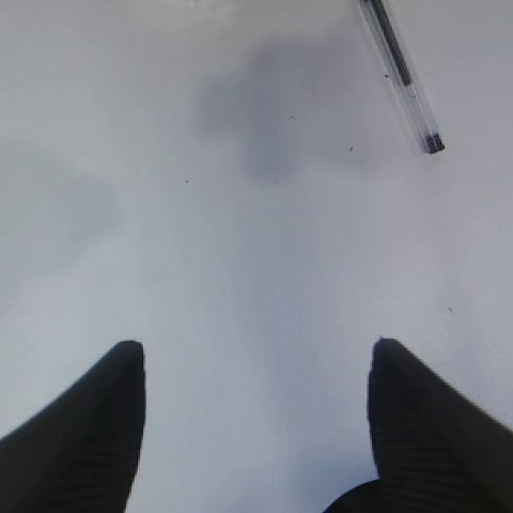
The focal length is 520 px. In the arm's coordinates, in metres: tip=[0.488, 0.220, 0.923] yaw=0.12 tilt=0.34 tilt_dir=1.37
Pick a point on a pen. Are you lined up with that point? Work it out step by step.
Pen: pixel (417, 111)
Where the gripper would land: (220, 289)
Offset right in the image ≈ 0.100 m
Offset up in the image ≈ 0.091 m
Image right, in the arm's axes = (cos(yaw), sin(yaw)) = (cos(0.12), sin(0.12)) = (0.993, 0.120)
Image up, in the arm's axes = (-sin(yaw), cos(yaw)) = (-0.120, 0.993)
Move = offset right * image right + offset up * image up = 0.100 * (0.993, 0.120) + 0.091 * (-0.120, 0.993) = (0.088, 0.102) m
Target = tip + move = (0.488, 0.220) + (0.088, 0.102) = (0.576, 0.322) m
Distance to move = sqrt(0.088^2 + 0.102^2) = 0.135 m
Lined up (within 0.02 m)? 0.135 >= 0.02, so no
